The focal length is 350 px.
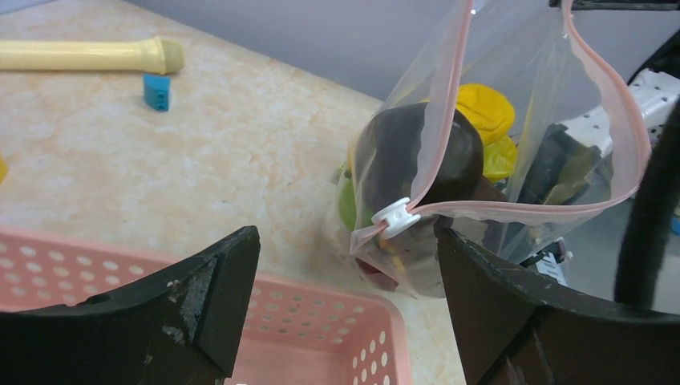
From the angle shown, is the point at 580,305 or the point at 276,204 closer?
the point at 580,305

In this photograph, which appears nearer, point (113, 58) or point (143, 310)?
point (143, 310)

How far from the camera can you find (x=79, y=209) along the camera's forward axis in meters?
0.309

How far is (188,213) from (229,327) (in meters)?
0.258

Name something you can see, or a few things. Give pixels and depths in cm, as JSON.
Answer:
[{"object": "pinkish zipper", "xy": [612, 90], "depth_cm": 15.7}]

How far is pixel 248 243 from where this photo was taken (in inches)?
5.28

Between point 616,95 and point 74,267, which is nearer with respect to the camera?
point 616,95

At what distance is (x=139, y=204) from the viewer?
333 mm

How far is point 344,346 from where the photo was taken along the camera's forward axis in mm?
278

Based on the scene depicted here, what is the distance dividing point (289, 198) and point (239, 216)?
0.065 meters

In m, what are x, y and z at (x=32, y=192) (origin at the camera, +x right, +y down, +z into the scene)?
(-0.279, 0.000, 0.305)

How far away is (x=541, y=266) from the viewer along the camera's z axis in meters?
0.459

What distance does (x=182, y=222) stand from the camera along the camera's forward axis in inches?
13.13

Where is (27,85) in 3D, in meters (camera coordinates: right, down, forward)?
(-0.366, -0.123, 0.395)

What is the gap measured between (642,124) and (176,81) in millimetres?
526

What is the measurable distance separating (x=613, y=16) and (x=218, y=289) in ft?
2.521

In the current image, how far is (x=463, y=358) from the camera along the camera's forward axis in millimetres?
116

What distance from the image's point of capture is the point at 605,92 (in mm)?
160
